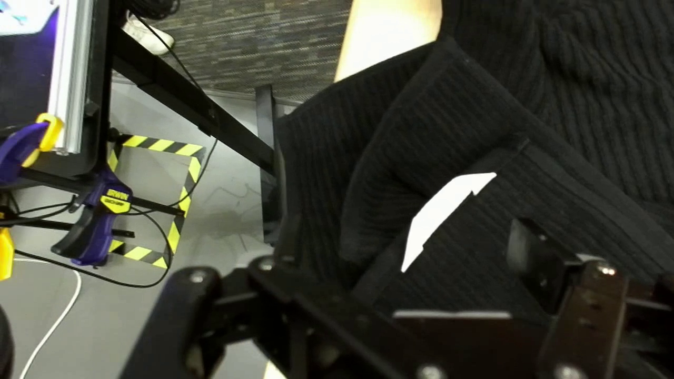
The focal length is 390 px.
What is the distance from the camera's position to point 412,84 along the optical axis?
243 mm

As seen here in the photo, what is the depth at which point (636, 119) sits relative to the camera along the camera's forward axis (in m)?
0.233

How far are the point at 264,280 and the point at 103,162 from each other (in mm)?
478

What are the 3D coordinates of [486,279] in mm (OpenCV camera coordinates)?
(85, 51, 220)

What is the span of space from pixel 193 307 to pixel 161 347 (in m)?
0.013

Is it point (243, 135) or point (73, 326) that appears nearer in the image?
point (243, 135)

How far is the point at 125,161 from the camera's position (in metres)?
1.590

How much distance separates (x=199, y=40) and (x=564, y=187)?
5.697 feet

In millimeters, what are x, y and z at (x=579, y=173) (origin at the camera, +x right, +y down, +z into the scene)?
(144, -9, 230)

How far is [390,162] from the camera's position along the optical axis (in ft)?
0.838

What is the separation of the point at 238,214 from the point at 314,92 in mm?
543

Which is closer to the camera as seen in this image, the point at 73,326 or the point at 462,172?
the point at 462,172

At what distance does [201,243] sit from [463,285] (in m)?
1.370

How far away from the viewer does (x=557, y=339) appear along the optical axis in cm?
7.8

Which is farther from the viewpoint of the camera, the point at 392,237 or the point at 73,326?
the point at 73,326

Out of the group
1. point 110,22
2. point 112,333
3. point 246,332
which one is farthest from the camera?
point 112,333

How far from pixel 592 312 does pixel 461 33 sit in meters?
0.221

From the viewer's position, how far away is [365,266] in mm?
229

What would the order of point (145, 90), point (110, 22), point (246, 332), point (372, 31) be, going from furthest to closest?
1. point (145, 90)
2. point (110, 22)
3. point (372, 31)
4. point (246, 332)

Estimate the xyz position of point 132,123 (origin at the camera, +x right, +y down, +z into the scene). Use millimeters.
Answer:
(-860, -278, 1621)

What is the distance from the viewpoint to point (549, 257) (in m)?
0.132

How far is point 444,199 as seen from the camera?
22.6 cm

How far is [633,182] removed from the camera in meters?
0.228
